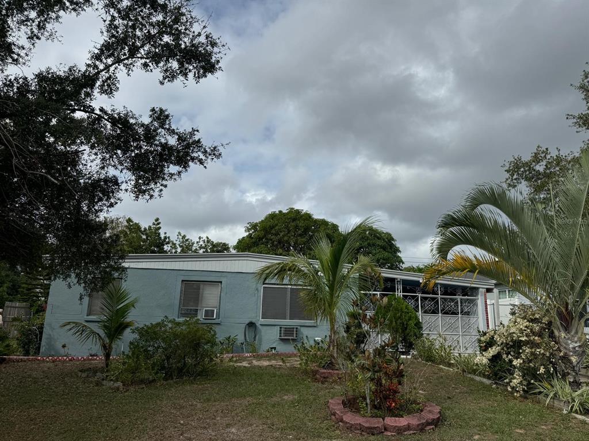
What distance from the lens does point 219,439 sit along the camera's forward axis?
451 cm

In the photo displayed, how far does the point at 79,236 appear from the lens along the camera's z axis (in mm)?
6840

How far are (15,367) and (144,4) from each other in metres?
8.15

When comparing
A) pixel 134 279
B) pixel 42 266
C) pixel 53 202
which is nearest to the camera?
pixel 53 202

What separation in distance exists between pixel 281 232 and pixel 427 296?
14.5 m

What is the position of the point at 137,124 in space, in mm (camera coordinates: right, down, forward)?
(-2728, -1661, 7148)

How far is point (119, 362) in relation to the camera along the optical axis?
25.5ft

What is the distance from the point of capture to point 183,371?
779cm

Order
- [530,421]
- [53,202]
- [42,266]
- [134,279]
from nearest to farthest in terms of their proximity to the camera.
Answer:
[530,421] < [53,202] < [42,266] < [134,279]

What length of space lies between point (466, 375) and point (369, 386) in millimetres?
4329

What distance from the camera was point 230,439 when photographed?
14.8 feet

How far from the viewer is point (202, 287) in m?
12.1

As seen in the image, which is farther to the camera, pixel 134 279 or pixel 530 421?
pixel 134 279

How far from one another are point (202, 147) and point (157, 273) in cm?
569

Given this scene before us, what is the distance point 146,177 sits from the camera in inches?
289

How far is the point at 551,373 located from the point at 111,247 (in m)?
7.67

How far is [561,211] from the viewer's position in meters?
6.66

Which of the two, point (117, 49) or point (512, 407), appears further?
point (117, 49)

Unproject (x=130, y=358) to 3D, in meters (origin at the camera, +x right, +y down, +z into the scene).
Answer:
(-2.95, 2.47, 7.41)

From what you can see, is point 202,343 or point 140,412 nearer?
point 140,412

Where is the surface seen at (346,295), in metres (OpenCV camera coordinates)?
(1.09, 1.57, 8.61)

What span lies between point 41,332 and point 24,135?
27.2ft

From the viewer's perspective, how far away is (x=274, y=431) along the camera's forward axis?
188 inches
